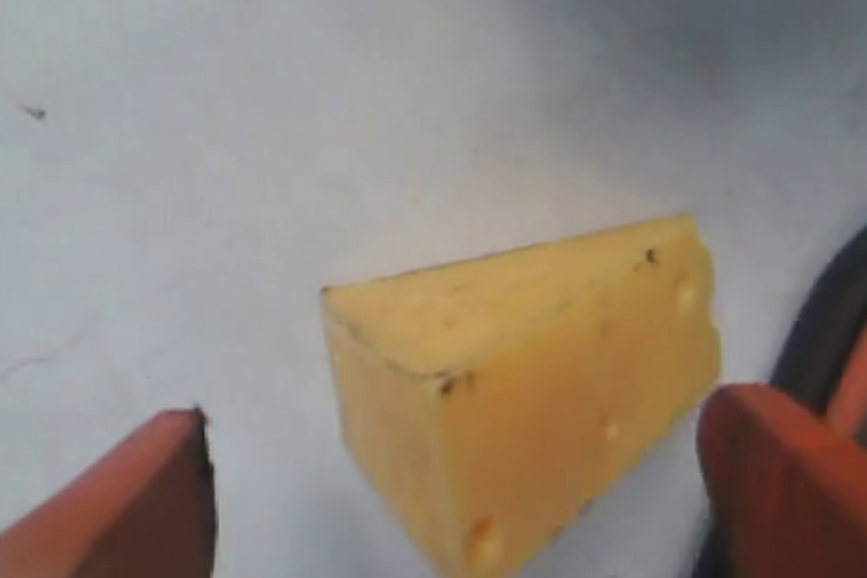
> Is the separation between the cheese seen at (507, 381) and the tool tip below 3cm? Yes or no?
yes
